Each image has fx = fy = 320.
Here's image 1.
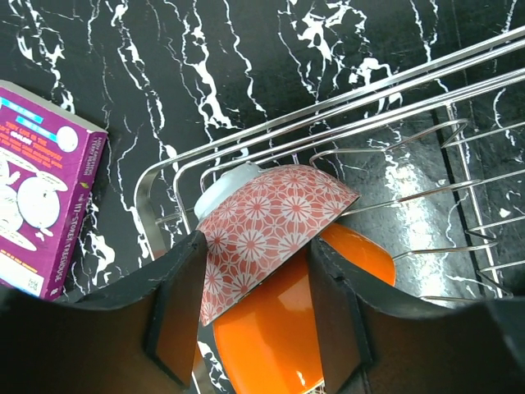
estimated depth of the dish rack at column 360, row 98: 25 cm.
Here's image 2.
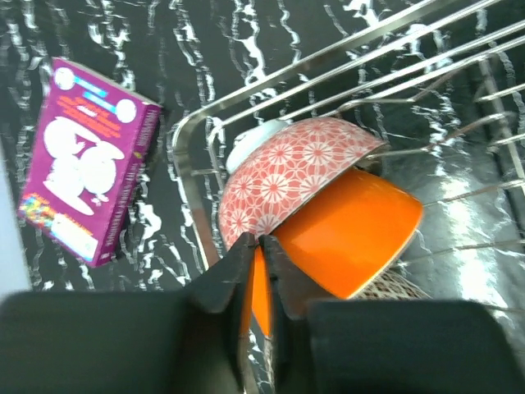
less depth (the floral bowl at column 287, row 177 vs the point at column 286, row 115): The floral bowl at column 287, row 177.
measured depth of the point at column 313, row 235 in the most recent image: 15 cm.
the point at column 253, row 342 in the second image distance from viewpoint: 32 cm.
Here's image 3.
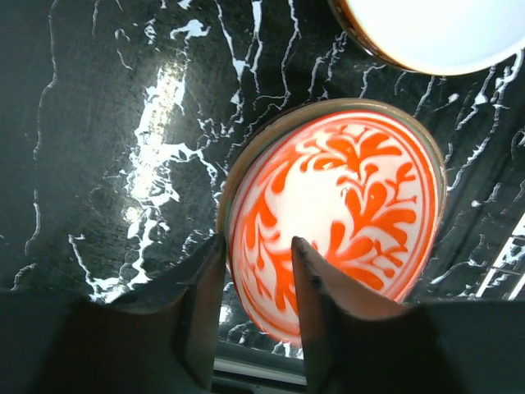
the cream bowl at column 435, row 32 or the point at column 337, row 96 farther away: The point at column 337, row 96.
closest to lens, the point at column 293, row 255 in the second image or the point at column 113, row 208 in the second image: The point at column 293, row 255 in the second image.
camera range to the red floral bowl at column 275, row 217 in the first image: 14 cm.
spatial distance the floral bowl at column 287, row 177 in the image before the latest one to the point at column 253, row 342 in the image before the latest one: 23 cm.
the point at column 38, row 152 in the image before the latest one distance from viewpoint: 37 cm.
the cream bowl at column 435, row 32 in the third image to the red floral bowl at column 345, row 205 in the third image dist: 9 cm.
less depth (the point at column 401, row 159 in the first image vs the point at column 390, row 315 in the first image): The point at column 390, row 315 in the first image.
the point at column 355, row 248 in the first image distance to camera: 16 cm.
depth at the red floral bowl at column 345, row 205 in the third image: 16 cm.
